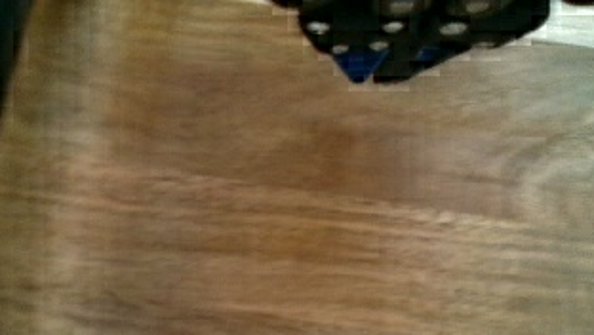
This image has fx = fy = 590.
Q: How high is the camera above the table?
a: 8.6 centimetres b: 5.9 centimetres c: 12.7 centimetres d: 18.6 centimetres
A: d
